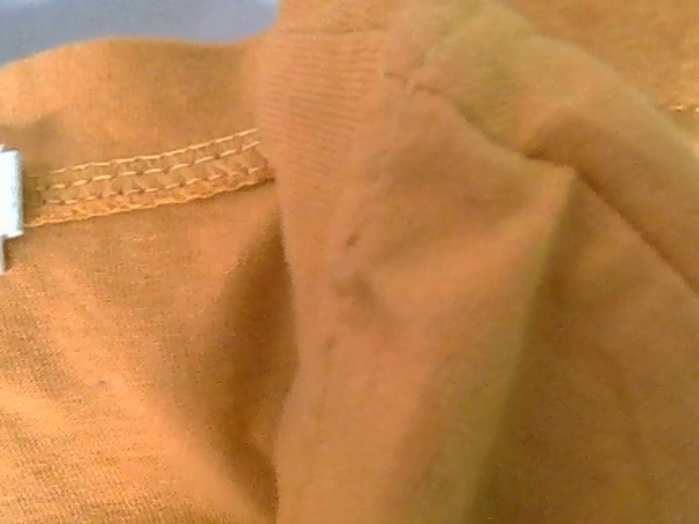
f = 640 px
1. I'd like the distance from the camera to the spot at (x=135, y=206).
10.2 centimetres.
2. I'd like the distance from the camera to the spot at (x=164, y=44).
10.1 centimetres.
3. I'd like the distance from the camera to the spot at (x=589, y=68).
7.3 centimetres.
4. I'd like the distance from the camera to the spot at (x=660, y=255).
6.7 centimetres.
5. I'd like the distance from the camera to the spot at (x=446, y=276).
7.0 centimetres.
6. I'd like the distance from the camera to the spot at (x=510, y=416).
6.6 centimetres.
